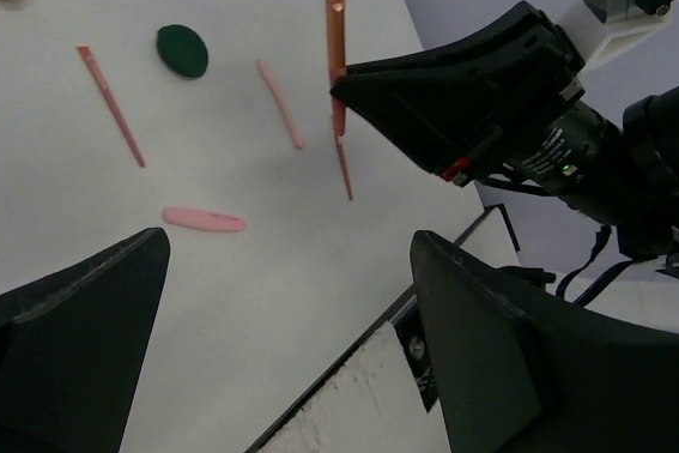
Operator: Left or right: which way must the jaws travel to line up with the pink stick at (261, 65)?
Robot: With respect to the fingers, the pink stick at (261, 65) is located on the left.
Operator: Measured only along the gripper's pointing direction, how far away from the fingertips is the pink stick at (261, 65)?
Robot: The fingertips would draw level with the pink stick at (261, 65) after a forward move of 32.9cm.
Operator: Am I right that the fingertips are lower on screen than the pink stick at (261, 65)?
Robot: Yes.
